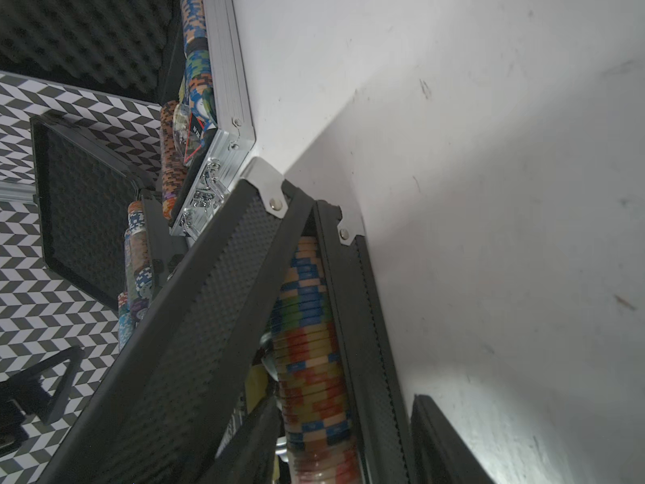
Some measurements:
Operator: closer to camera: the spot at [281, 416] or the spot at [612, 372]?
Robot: The spot at [612, 372] is the nearer one.
